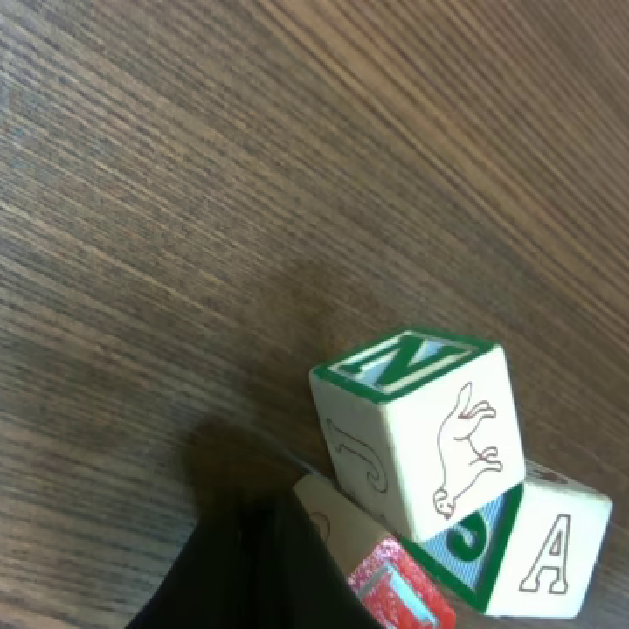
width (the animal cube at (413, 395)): 39 millimeters
